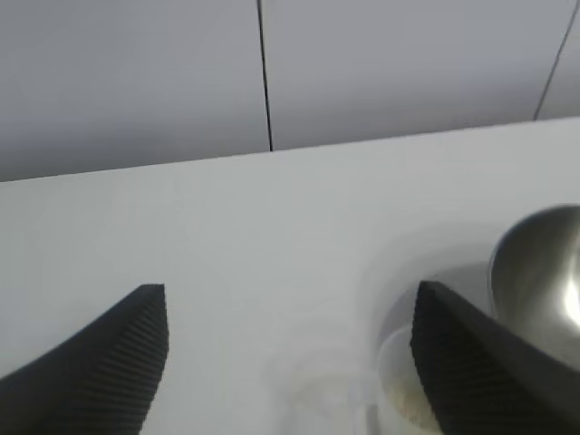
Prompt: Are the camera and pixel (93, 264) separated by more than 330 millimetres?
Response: Yep

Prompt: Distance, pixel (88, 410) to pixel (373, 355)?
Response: 321 millimetres

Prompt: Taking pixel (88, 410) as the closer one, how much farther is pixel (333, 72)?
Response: 532 millimetres

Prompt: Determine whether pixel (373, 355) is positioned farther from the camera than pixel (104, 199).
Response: Nope

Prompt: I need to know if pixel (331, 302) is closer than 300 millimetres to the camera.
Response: Nope

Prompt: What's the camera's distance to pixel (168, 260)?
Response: 458 millimetres

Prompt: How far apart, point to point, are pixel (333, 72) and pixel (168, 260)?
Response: 324 millimetres

